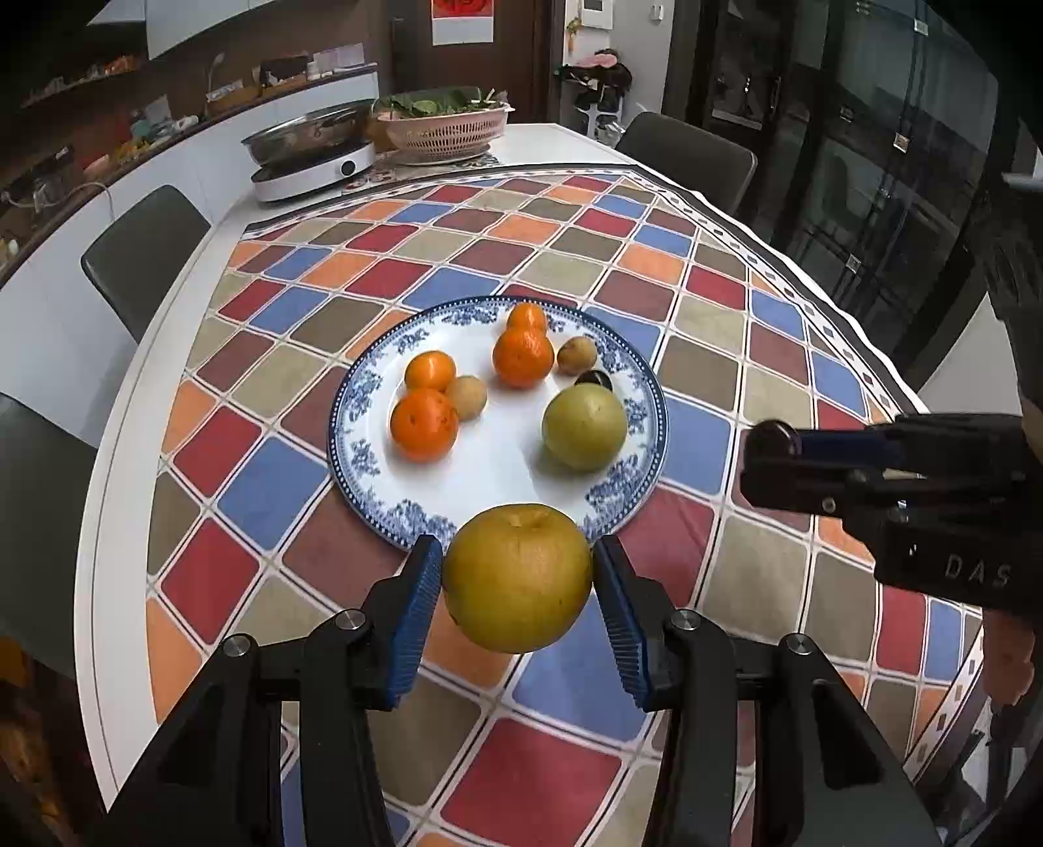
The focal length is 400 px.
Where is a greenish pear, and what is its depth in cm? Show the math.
Position in the image: (585, 427)
Edges: (565, 465), (604, 387)
Span in pixels = sqrt((604 - 565)**2 + (465 - 387)**2) = 87 px
Actual span ~ 4.7 cm
Depth = focal length * actual span / span in pixels = 400 * 4.7 / 87 = 21.6 cm
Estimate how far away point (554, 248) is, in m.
0.391
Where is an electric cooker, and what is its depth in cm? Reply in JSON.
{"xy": [313, 163], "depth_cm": 49.0}
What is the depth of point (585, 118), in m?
1.543
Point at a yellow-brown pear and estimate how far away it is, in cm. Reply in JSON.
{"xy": [519, 577], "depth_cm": 10.0}
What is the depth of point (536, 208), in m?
0.458
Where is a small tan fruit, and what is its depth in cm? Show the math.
Position in the image: (468, 396)
Edges: (459, 376), (479, 415)
Span in pixels = sqrt((479 - 459)**2 + (415 - 376)**2) = 44 px
Actual span ~ 2.7 cm
Depth = focal length * actual span / span in pixels = 400 * 2.7 / 44 = 24.5 cm
